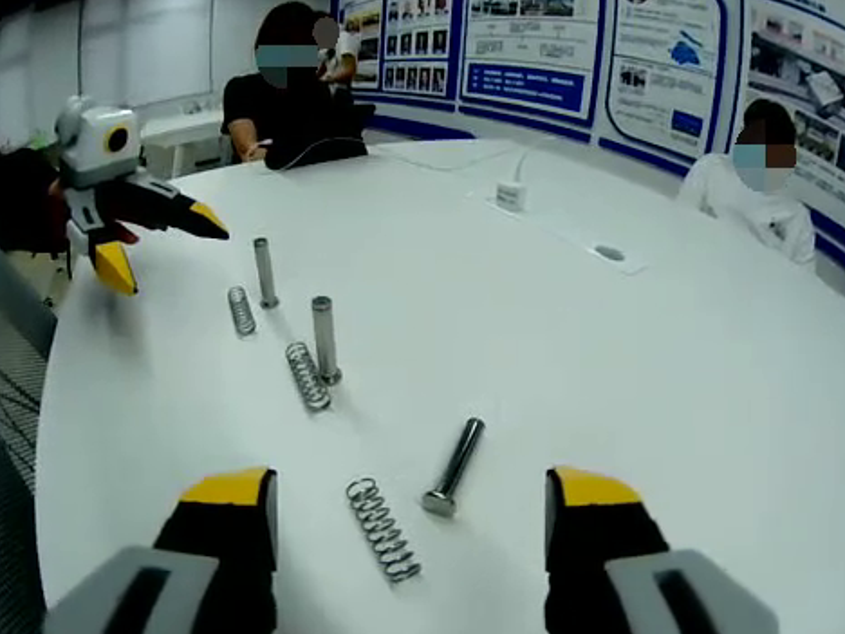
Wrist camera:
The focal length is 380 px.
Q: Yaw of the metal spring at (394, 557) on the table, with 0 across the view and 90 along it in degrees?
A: 63
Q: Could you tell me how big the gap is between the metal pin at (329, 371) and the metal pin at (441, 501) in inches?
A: 3.3
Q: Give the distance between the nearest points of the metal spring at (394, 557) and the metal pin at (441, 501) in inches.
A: 0.6
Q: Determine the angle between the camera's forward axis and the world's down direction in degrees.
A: 55
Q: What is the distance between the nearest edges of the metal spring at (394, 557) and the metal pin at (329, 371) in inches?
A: 2.8
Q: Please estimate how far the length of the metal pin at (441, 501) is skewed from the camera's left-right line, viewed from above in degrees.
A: 70
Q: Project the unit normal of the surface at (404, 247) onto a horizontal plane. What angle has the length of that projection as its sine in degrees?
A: 0
